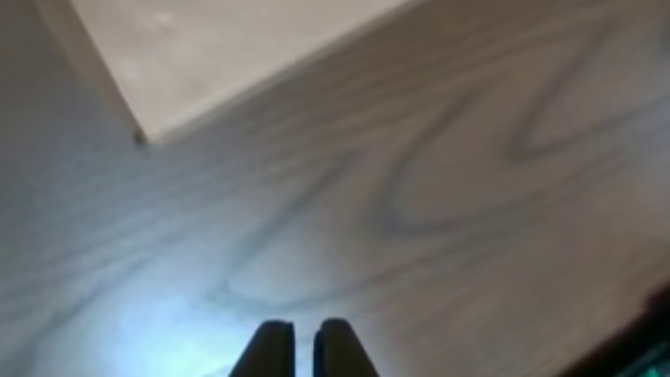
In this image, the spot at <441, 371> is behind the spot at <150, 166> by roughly 98 mm.
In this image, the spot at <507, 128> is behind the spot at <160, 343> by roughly 68 mm.
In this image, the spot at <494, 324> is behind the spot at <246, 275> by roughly 78 mm.
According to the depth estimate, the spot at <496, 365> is 427 mm from the camera.
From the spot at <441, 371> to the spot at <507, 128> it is 149 mm.
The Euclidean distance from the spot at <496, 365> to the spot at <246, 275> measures 179 mm.
